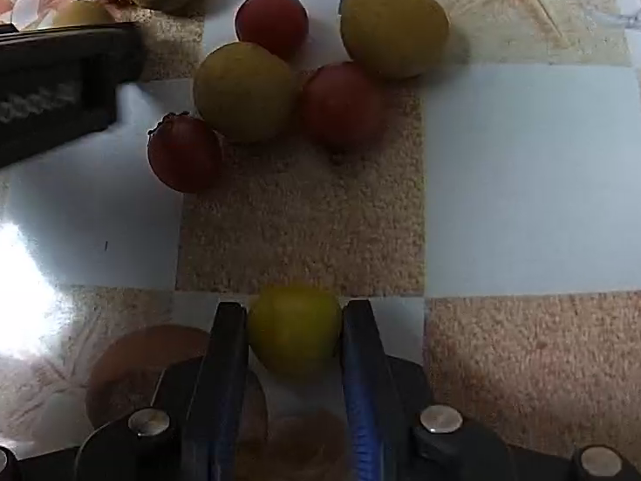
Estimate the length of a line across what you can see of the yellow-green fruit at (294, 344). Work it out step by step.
True span ≈ 2.2 cm
Edge pixels: (294, 284), (294, 378)
Apparent span = 378 - 284 = 94 px
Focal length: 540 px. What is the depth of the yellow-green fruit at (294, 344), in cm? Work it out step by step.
Distance from the camera = focal length · true span / apparent span = 540 · 2.2 / 94 = 12.6 cm
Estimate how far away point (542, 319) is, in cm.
11.9
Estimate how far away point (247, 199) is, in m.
0.14
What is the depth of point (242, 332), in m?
0.11
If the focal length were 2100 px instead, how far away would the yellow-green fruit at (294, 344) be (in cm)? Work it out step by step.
Distance from the camera = focal length · true span / apparent span = 2100 · 2.2 / 94 = 49.1 cm
